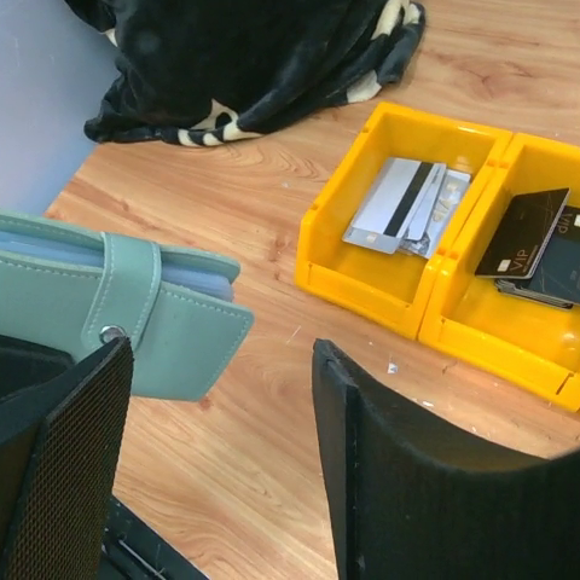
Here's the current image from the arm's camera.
Prompt: Where should a highlight box go to cover the yellow bin at column 540, row 344, left or right?
A: right
B: left
Response: A

Prompt: Suppose a camera move to centre the yellow bin at column 540, row 344 is too small. Which side of centre will the yellow bin at column 540, row 344 still be on, right or left?
A: right
B: left
Response: A

Prompt: Which direction, right or left, would you tug the card holder at column 61, row 305 to get it nearer the middle of the image?
A: left
B: right
Response: B

